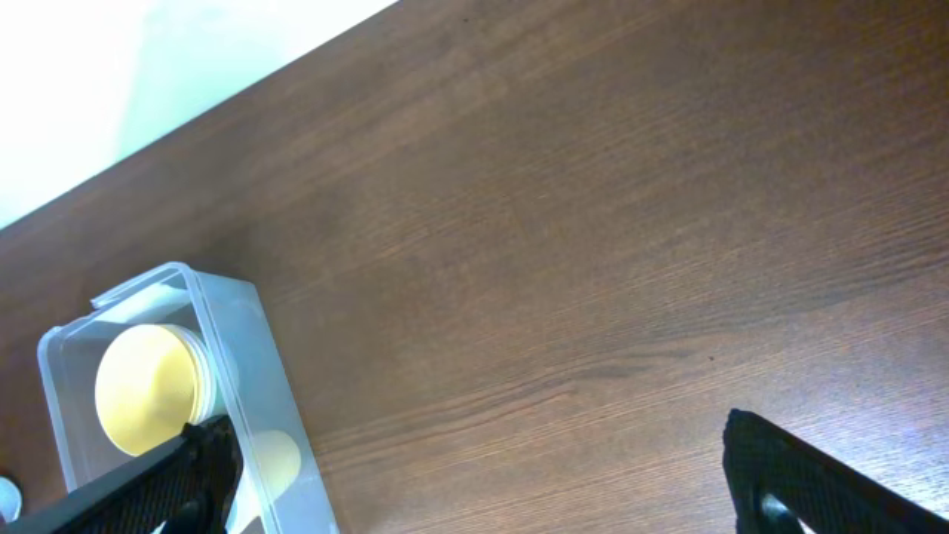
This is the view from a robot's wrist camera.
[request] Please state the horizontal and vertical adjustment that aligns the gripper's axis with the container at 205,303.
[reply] left by 230 mm, down by 130 mm
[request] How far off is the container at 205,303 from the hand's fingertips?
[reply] ~391 mm
